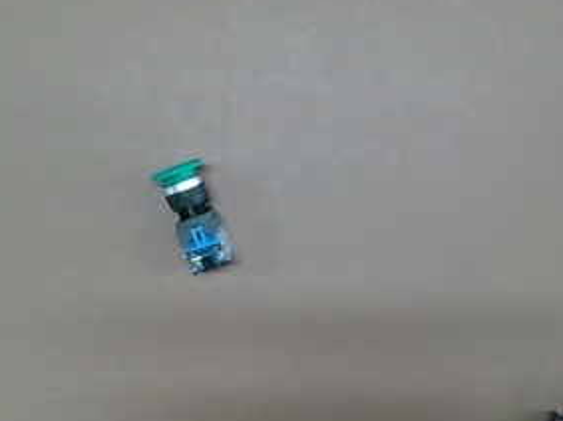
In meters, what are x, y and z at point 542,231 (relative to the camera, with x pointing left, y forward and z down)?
(-0.197, 0.574, 0.016)

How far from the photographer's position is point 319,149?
58.0 centimetres

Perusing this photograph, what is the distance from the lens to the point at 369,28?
574mm

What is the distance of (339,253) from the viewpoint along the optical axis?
0.582 meters

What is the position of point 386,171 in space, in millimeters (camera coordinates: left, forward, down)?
(-79, 578, -29)

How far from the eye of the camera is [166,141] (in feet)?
1.919

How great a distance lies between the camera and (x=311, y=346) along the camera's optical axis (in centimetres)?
58.6

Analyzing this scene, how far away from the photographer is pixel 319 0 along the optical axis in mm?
575

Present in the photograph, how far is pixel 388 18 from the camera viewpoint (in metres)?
0.573

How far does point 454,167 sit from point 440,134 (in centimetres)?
2.7

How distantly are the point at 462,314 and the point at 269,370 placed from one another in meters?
0.154

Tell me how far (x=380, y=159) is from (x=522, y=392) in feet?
0.686

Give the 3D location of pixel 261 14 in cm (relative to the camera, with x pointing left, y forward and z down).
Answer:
(1.4, 57.7, -14.4)

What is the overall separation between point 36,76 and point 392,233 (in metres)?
0.292

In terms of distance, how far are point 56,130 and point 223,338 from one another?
202 mm

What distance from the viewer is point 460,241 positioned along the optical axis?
0.578m

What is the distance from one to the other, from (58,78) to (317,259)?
0.237 m

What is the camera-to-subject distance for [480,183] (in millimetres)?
575
